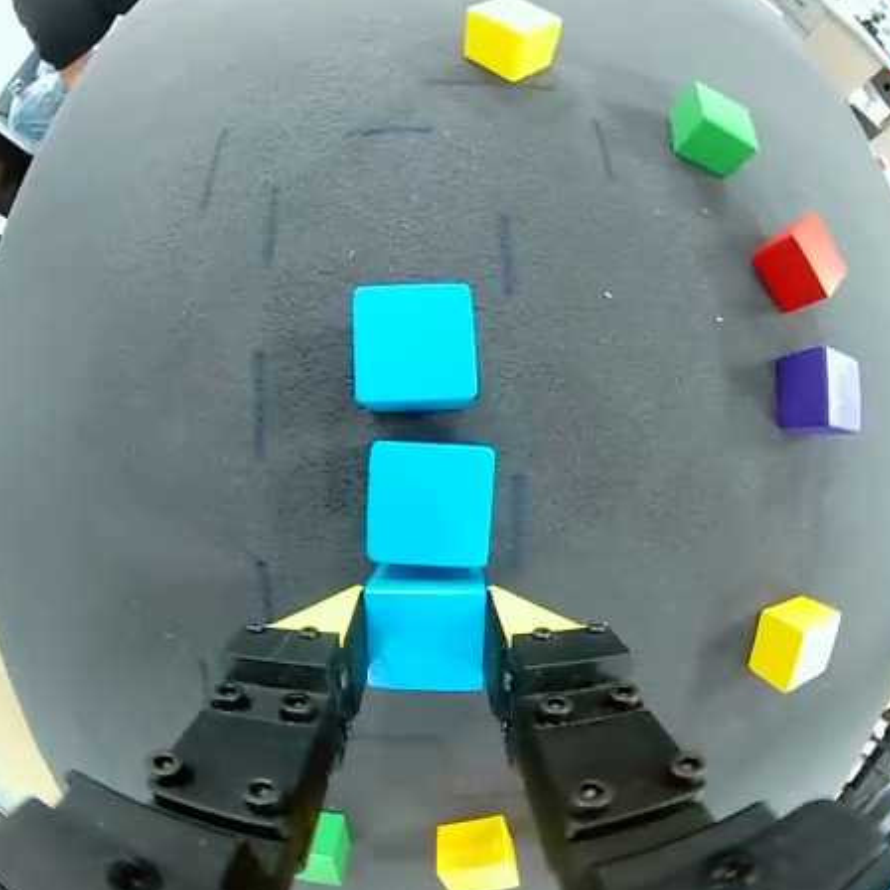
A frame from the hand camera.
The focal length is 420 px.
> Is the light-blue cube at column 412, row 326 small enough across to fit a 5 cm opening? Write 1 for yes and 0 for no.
1
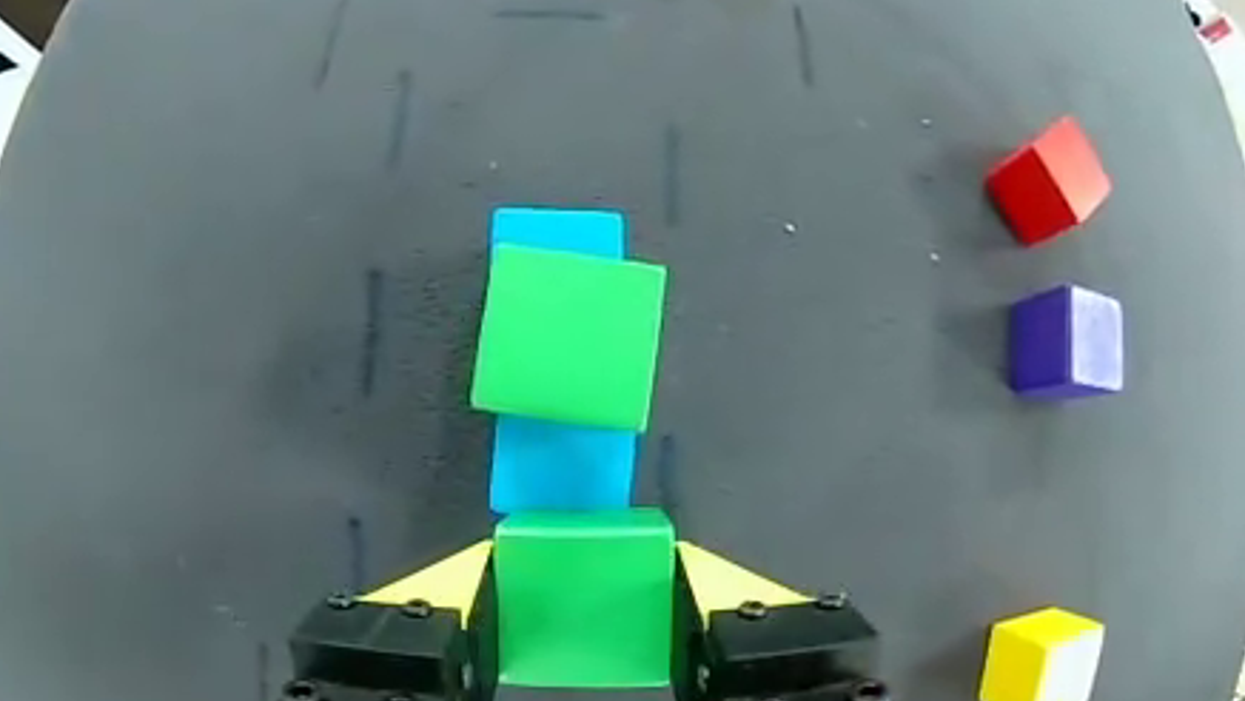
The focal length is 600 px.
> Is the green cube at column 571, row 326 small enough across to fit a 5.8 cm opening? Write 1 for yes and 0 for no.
1
